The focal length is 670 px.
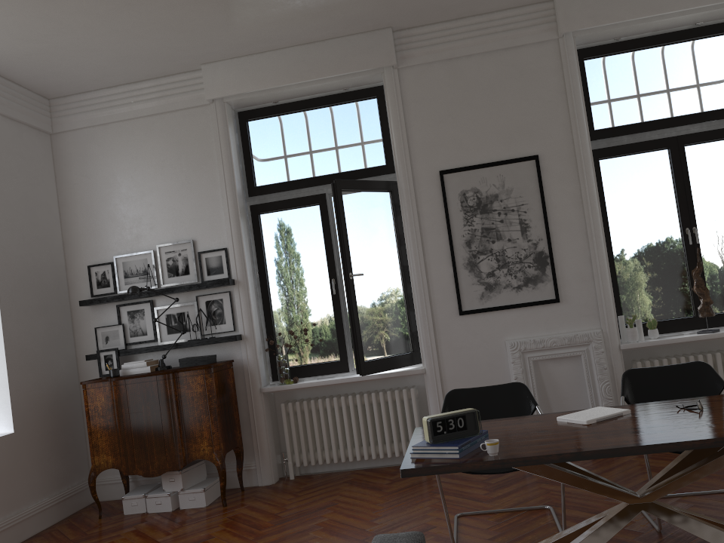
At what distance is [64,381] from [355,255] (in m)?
3.02

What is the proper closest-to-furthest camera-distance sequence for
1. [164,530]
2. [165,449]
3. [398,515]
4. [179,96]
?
[398,515], [164,530], [165,449], [179,96]

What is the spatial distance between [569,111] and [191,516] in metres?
4.74

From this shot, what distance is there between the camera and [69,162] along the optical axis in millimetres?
6653

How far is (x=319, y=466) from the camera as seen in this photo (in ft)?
21.4

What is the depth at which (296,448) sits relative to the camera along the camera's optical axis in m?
6.31

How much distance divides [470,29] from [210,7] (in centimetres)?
231

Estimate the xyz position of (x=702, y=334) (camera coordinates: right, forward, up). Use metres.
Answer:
(2.92, 5.72, -0.54)

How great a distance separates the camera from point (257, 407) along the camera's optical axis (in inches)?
246

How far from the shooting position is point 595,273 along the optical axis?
5.83m

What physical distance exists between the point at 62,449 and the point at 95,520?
786mm

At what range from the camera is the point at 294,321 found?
653 cm

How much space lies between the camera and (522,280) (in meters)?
5.93

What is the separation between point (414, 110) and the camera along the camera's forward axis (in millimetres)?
6160

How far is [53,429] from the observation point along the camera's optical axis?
19.8 feet

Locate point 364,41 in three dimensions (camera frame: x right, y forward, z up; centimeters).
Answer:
(2, 611, 209)

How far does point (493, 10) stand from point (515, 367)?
3182 millimetres

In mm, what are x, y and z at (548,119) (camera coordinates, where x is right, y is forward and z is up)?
(1660, 5977, 1350)

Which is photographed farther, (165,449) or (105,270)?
(105,270)

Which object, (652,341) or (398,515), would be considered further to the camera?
(652,341)

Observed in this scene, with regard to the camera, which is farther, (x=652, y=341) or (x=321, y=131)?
(x=321, y=131)

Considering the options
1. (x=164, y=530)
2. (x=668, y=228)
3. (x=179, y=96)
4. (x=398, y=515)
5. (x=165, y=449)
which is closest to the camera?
(x=398, y=515)

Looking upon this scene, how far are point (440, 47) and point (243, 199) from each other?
92.5 inches
